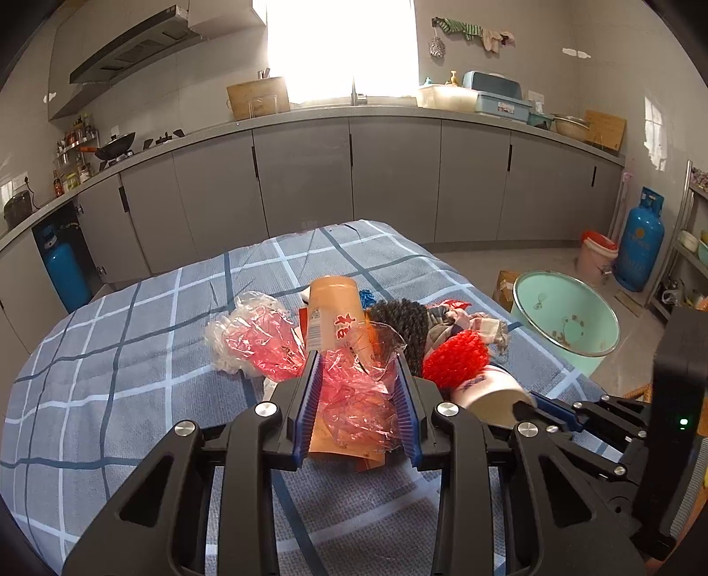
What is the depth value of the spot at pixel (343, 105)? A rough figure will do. 137 cm
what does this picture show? a robot gripper is reaching toward a pile of mixed items on a cloth-covered table in a kitchen.
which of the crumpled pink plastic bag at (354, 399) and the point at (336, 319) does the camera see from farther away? the point at (336, 319)
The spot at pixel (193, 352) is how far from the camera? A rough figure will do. 30 cm
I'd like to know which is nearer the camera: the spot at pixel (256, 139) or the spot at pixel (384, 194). the spot at pixel (256, 139)
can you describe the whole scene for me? it's a kitchen with grey cabinets running along the wall under a bright window, with a range hood and a wok over on the left. in front is a table with a blue checked cover, holding a heap of crumpled plastic, an orange bottle-like container, a red scrubber-looking thing and other bits. black gripper jaws come in from the bottom, and there's a green tub and a blue gas cylinder on the floor to the right.
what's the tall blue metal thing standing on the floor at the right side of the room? it's a gas cylinder.
